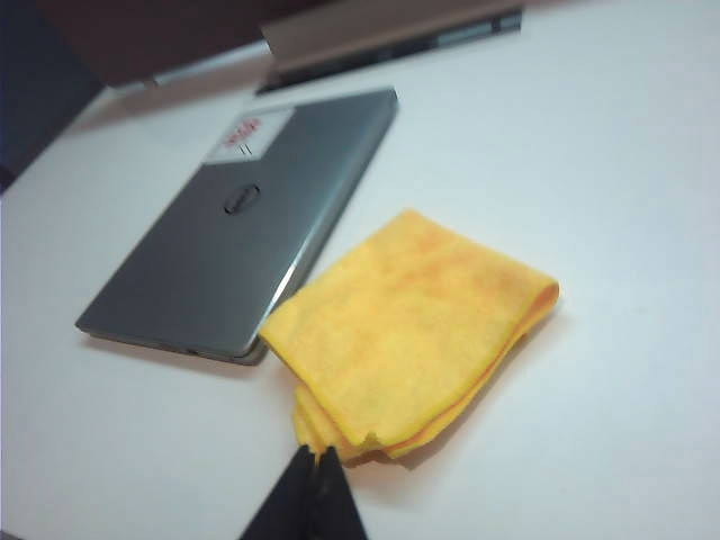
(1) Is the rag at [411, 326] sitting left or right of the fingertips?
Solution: right
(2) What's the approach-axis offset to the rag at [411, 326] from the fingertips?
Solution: 19.5 centimeters
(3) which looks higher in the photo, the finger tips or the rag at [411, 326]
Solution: the rag at [411, 326]
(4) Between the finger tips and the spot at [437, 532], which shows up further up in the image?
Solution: the finger tips
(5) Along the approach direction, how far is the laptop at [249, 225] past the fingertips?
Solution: 35.9 centimeters
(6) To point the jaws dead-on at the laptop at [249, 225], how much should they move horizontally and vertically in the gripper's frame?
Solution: left 10.7 centimeters and down 13.2 centimeters
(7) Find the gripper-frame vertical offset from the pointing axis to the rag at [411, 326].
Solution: down 11.9 centimeters
